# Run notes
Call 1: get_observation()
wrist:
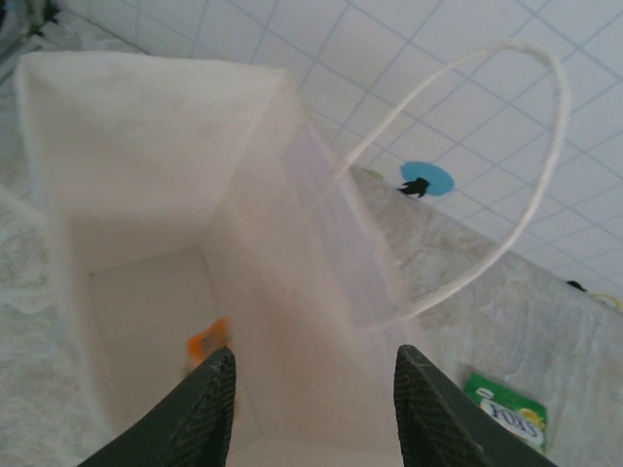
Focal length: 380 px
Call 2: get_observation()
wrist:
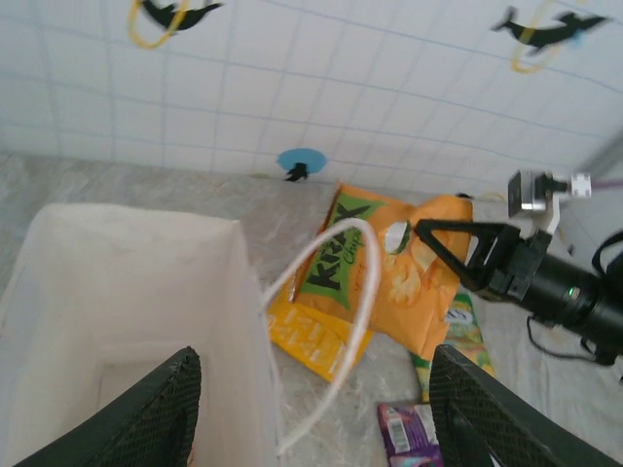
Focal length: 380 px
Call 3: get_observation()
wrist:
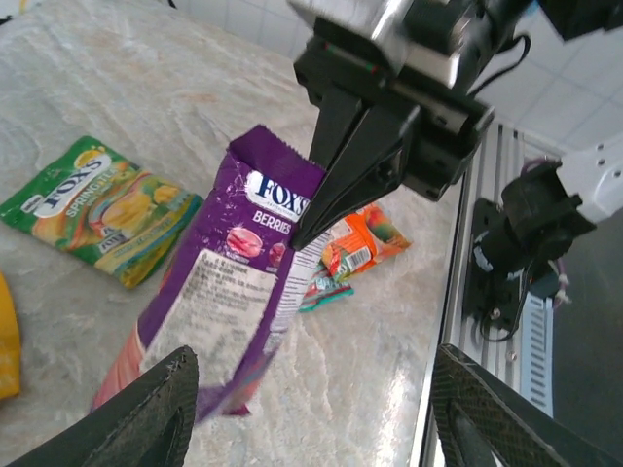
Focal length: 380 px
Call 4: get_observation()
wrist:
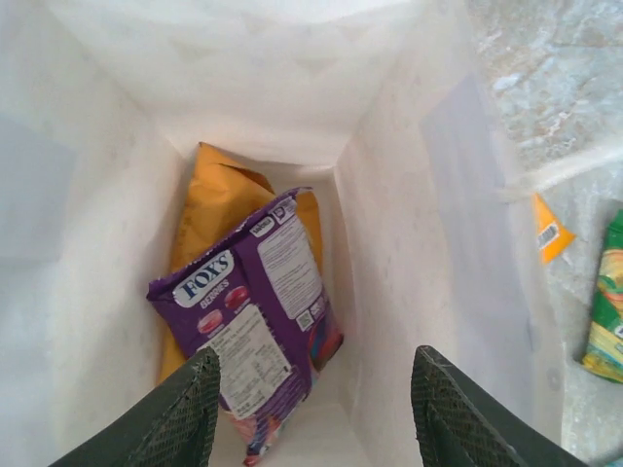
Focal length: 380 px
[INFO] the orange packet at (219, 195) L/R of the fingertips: Left
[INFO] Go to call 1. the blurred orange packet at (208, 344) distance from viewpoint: 35.8 cm
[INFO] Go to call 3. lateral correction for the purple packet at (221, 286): Left by 3.9 cm
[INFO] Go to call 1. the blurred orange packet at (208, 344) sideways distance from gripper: Left by 9.9 cm
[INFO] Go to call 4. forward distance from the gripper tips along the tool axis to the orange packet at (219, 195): 16.5 cm
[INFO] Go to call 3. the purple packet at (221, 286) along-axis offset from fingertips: 6.2 cm
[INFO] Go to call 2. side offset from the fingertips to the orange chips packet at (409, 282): Right by 9.2 cm
